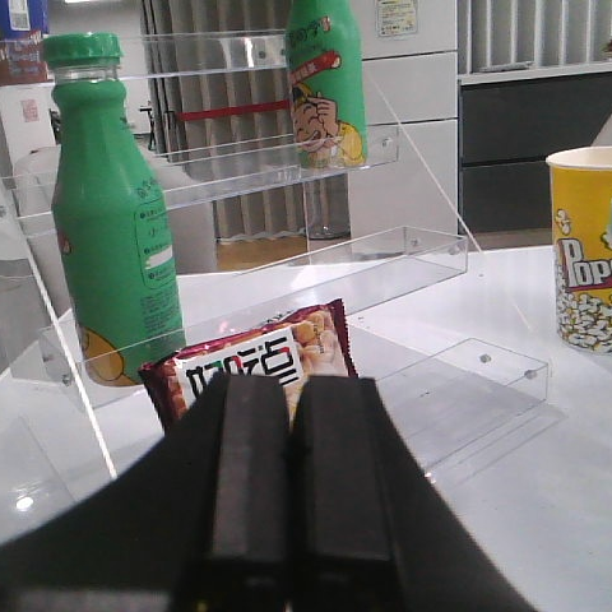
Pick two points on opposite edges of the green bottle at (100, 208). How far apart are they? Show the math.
Actual span ≈ 6.4 cm
Endpoints: (54, 218), (164, 196)
Span in the image = √((164 − 54)² + (218 − 196)²) = 112 px
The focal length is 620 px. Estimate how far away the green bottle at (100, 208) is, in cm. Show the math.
Distance = focal length × actual span ÷ span in the image = 620 × 6.4 ÷ 112 = 35.4 cm
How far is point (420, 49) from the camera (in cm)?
314.3
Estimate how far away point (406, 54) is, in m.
3.16
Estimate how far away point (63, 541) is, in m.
0.06
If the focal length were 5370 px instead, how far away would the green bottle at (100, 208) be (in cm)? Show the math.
Distance = focal length × actual span ÷ span in the image = 5370 × 6.4 ÷ 112 = 306.9 cm
